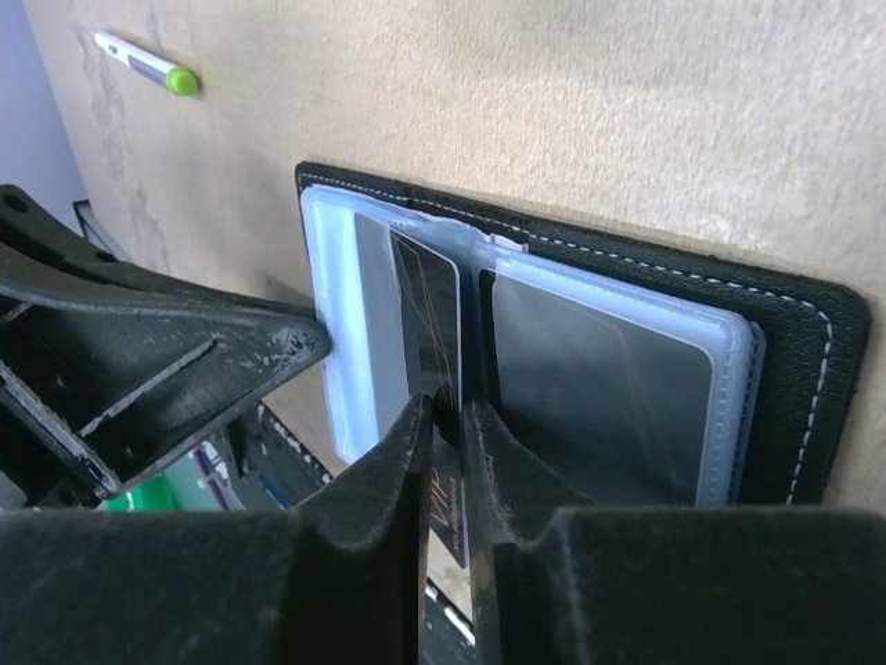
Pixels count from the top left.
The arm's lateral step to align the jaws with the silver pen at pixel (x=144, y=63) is 129 millimeters to the left.
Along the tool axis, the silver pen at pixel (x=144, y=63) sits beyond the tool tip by 167 millimeters.
